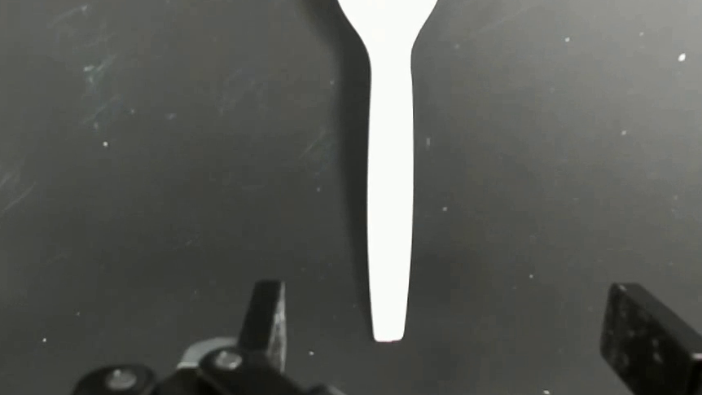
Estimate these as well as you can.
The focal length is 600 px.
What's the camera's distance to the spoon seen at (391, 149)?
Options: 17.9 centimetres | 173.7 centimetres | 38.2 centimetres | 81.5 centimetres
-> 17.9 centimetres
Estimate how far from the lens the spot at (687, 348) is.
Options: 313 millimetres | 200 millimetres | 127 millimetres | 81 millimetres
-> 127 millimetres
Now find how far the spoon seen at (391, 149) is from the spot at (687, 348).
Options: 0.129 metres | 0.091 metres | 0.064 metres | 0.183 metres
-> 0.091 metres
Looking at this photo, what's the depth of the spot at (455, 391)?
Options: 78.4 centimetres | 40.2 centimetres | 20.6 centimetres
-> 20.6 centimetres
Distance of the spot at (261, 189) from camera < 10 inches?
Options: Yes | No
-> Yes
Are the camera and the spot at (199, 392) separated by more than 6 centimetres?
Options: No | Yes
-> Yes
